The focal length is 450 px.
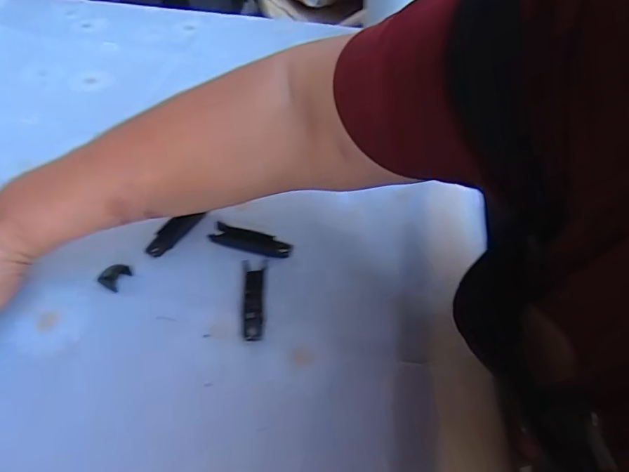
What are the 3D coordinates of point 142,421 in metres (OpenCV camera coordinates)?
(-0.101, 0.109, 0.264)

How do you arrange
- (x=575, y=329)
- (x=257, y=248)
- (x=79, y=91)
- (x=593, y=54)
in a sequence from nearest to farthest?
(x=593, y=54) → (x=575, y=329) → (x=257, y=248) → (x=79, y=91)

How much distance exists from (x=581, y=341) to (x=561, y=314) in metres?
0.02

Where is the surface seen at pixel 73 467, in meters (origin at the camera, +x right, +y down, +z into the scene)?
(-0.131, 0.125, 0.245)

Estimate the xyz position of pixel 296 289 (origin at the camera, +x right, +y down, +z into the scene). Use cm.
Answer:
(-1.3, 3.8, 32.6)

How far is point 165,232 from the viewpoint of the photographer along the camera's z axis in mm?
351

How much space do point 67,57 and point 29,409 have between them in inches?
17.52

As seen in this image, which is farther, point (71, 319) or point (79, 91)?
point (79, 91)

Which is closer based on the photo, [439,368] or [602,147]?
[602,147]

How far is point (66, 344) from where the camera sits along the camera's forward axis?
0.29 metres

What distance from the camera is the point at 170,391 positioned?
0.906ft

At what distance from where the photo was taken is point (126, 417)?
26.5 cm

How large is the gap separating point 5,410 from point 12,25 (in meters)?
0.55

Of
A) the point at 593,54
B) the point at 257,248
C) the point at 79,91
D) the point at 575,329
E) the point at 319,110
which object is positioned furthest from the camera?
the point at 79,91

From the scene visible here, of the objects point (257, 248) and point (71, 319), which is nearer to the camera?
point (71, 319)

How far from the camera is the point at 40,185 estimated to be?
0.27 meters

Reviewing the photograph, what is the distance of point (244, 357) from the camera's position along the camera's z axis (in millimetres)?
292

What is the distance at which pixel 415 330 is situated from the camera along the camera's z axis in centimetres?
30.2

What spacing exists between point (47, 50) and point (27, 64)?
3.7cm

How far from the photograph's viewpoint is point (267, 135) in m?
0.28

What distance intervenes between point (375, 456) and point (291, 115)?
0.696 feet

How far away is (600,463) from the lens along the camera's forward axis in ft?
0.68

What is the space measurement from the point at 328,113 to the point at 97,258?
0.659 feet
